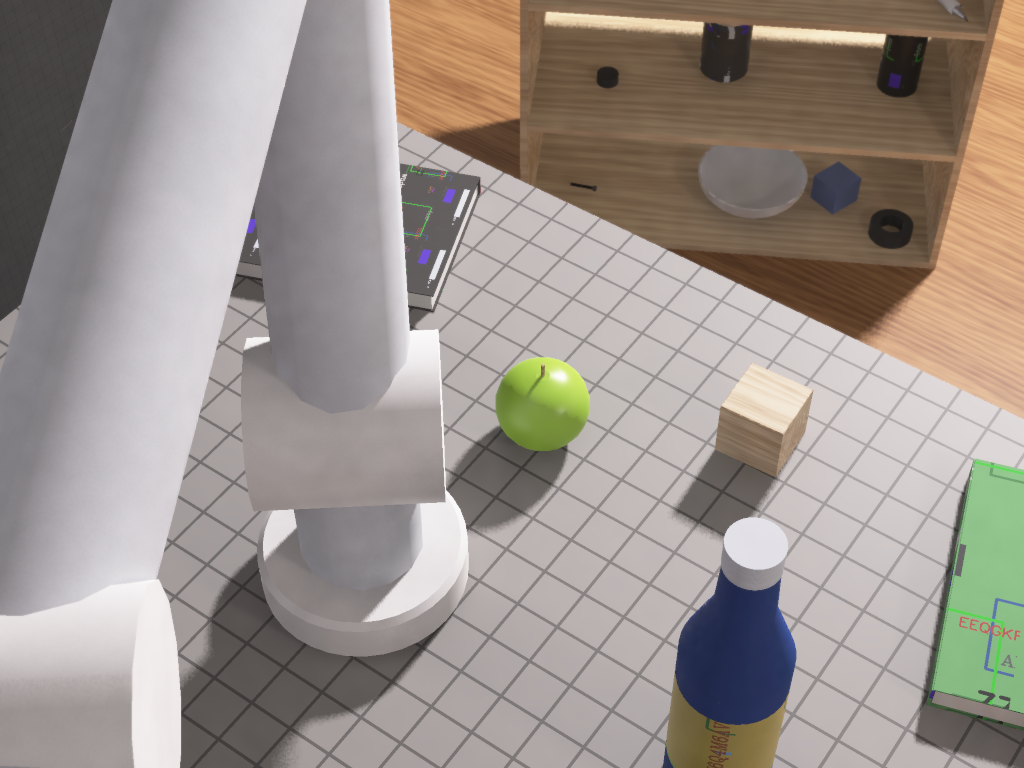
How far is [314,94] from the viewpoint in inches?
31.80

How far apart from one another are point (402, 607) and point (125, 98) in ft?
1.44

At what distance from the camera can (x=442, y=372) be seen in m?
1.18

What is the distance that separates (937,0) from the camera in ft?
6.54

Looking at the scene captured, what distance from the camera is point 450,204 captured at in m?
1.26

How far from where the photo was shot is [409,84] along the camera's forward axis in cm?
249.0

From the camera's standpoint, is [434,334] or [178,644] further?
[178,644]

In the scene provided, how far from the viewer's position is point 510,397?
3.609 ft

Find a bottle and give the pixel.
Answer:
(734, 660)

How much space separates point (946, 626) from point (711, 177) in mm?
1367

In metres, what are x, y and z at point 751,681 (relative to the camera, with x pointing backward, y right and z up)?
(-0.845, 0.118, -0.147)

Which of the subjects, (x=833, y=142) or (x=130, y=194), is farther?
(x=833, y=142)

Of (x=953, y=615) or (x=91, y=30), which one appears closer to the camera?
(x=953, y=615)

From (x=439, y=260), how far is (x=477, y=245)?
0.148ft

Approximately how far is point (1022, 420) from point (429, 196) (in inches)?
17.85

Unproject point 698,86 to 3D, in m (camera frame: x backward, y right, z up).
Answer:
(-2.181, 0.238, 0.380)

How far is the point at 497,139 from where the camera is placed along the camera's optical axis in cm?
240.9

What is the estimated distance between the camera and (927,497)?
3.628ft
